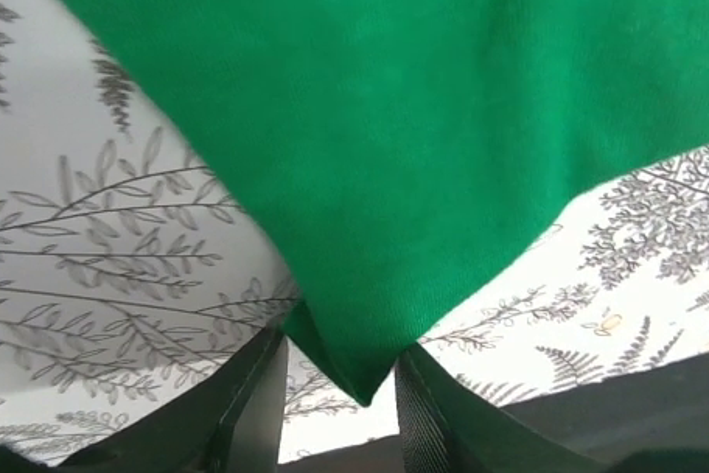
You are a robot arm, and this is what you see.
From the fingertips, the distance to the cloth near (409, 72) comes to 0.070 m.
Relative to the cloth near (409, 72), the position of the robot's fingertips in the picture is lower.
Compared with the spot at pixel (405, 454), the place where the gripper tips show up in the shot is higher.
